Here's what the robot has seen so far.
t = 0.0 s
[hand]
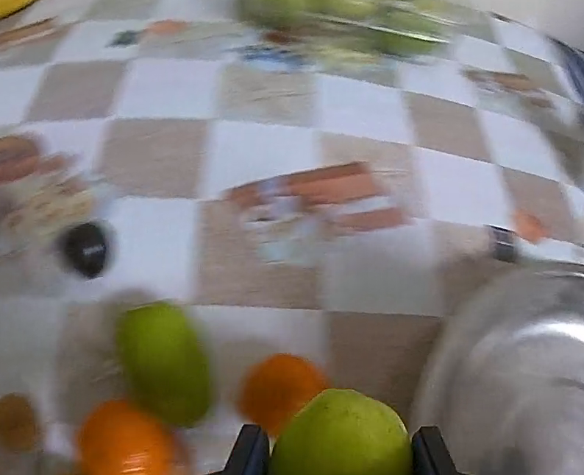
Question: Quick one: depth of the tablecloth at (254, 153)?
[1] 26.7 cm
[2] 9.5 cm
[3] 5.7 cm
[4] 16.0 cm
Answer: 1

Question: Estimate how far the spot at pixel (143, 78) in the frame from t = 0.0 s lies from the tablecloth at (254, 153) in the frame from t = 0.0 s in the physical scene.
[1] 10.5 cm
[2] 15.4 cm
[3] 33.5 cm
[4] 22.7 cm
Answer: 1

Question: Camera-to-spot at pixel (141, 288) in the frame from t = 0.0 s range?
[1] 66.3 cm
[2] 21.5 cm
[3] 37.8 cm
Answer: 2

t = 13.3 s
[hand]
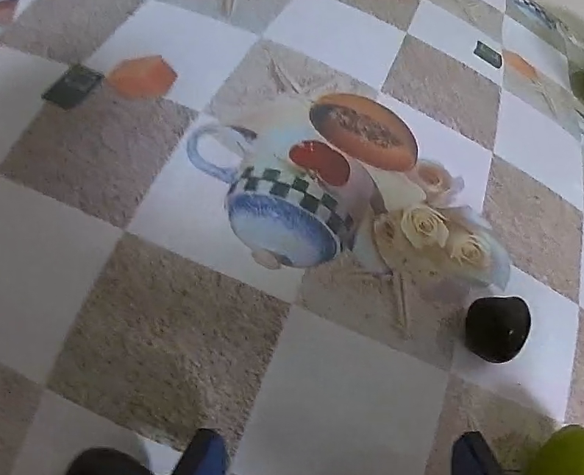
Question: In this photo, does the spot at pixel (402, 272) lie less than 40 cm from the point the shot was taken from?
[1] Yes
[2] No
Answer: 1

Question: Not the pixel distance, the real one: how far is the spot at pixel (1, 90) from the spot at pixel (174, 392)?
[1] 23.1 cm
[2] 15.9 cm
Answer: 2

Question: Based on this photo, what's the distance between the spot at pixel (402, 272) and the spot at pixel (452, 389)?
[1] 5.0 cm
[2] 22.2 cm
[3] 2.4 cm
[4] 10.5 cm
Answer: 1

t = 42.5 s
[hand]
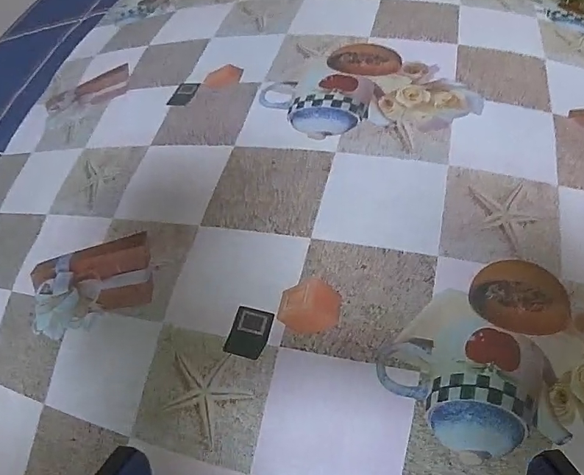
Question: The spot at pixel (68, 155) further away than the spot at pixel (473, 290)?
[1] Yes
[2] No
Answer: 1

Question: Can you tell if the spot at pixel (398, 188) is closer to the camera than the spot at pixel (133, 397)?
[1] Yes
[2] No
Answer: 2

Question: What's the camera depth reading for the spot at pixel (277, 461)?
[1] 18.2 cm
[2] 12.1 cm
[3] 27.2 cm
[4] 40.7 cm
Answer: 1

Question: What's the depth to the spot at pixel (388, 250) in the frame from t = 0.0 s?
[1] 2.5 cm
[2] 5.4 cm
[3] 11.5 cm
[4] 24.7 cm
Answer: 4

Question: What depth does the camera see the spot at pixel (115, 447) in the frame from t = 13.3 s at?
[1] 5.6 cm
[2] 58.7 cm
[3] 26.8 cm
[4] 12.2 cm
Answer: 4

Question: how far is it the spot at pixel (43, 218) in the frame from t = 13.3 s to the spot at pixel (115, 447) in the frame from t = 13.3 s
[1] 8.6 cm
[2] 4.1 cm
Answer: 1

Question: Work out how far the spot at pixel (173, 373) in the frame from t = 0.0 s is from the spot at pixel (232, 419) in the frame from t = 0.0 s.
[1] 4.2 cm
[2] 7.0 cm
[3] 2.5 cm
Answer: 1

